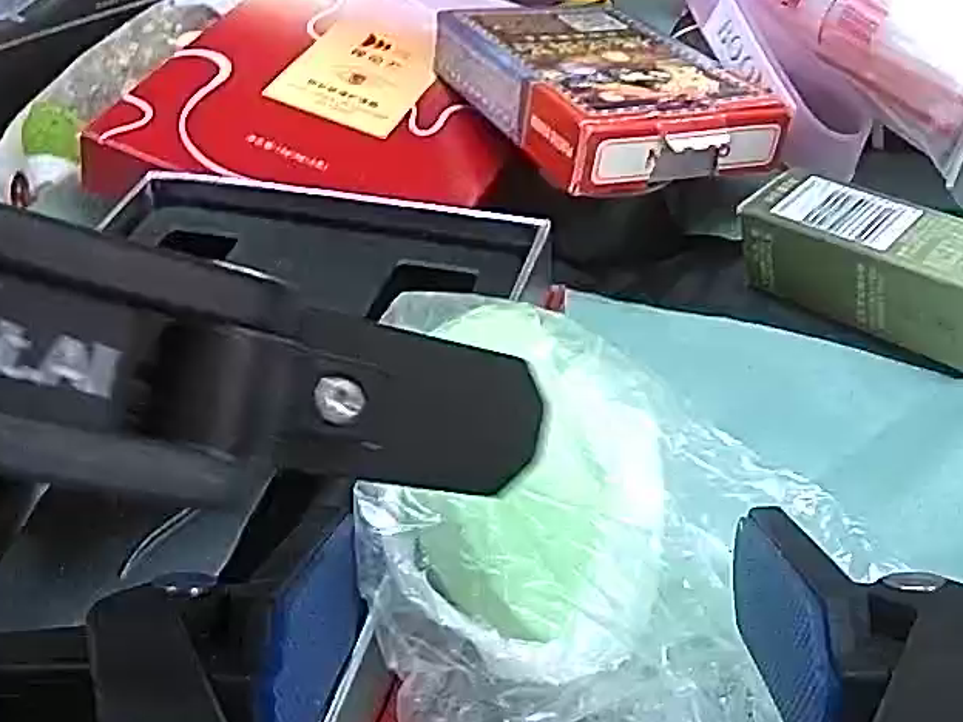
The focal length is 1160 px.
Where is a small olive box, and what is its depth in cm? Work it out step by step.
Position in the image: (928, 281)
Opposite edges: (855, 327), (902, 202)
Size in the image = sqrt((902 - 855)^2 + (327 - 202)^2) = 134 px
Real size: about 2.9 cm
Depth = focal length * real size / size in the image = 1160 * 2.9 / 134 = 25.1 cm
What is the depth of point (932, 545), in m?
0.192
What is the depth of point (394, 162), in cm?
29.4
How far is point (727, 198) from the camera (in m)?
0.291
